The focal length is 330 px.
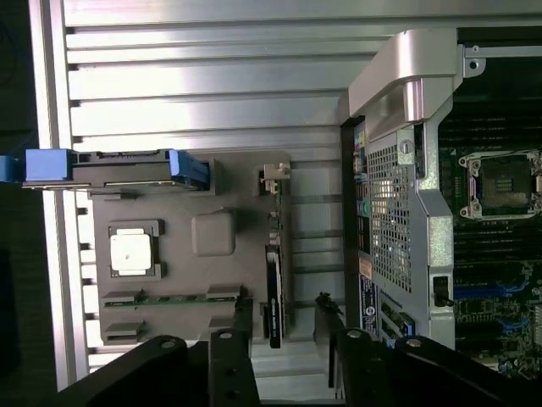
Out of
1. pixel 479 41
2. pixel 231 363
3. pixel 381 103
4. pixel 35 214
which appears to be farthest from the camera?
pixel 35 214

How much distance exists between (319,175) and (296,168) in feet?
0.089

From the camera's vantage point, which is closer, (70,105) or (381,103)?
(381,103)

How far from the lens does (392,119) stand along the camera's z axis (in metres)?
0.275

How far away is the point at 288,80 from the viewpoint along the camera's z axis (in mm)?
372

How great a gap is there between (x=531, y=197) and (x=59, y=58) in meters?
0.545

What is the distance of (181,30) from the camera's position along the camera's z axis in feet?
1.209

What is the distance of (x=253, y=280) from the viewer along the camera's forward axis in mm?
374

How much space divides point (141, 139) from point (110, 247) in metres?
0.122

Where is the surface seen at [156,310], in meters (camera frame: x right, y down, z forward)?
(-0.127, 0.115, 0.369)

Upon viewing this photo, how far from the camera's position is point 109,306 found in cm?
34.5

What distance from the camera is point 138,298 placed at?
36.0cm

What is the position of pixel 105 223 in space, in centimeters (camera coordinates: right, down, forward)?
(-18.1, 1.8, 36.4)

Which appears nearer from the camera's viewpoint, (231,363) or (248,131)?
(231,363)

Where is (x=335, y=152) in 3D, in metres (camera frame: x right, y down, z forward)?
(0.074, -0.062, 0.378)

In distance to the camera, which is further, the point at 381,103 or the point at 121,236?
the point at 121,236

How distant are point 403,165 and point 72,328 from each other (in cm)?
38.9

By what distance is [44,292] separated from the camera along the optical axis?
1248mm

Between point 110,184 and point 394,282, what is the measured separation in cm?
22.6

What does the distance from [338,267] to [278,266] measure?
113 millimetres

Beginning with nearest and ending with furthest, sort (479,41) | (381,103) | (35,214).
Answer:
1. (479,41)
2. (381,103)
3. (35,214)

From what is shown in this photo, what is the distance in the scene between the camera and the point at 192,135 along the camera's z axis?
37.4 cm

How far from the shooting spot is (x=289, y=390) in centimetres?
38.5
